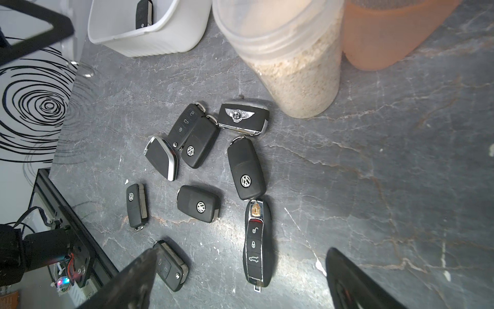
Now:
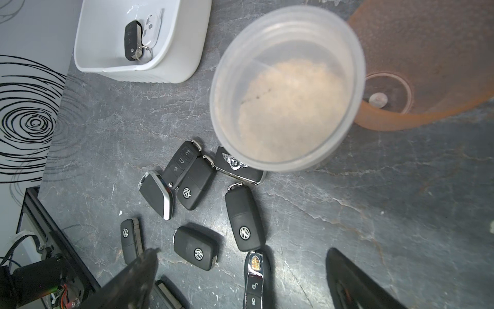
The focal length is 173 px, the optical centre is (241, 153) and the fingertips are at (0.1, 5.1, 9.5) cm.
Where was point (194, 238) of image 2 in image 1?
[197, 193]
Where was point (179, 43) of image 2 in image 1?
[186, 5]
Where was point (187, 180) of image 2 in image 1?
[191, 139]
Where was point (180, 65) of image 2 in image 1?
[187, 28]
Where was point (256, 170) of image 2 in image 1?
[257, 119]
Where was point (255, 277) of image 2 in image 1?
[256, 221]
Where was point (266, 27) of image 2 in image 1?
out of view
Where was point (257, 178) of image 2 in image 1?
[258, 127]
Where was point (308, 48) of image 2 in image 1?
out of view
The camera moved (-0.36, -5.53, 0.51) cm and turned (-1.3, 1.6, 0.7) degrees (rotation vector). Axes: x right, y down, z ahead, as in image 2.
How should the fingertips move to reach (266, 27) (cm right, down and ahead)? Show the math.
Match in image 1: out of view, so can't triangulate
Depth ≈ 7.8 cm
Right of the camera ≈ 1.1 cm
Down from the camera ≈ -5.3 cm
Offset = (right, down, depth) − fingertips = (1.1, -5.3, 7.8) − (0.1, 5.1, 9.5) = (1.0, -10.4, -1.7) cm
If I closed now, would that point be between the fingertips? no
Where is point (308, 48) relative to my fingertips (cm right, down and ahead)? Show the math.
Match in image 1: out of view, so can't triangulate
Depth ≈ 7.9 cm
Right of the camera ≈ 3.0 cm
Down from the camera ≈ -4.5 cm
Offset = (right, down, depth) − fingertips = (3.0, -4.5, 7.9) − (0.1, 5.1, 9.5) = (2.9, -9.6, -1.6) cm
If I closed now, would that point be between the fingertips? no
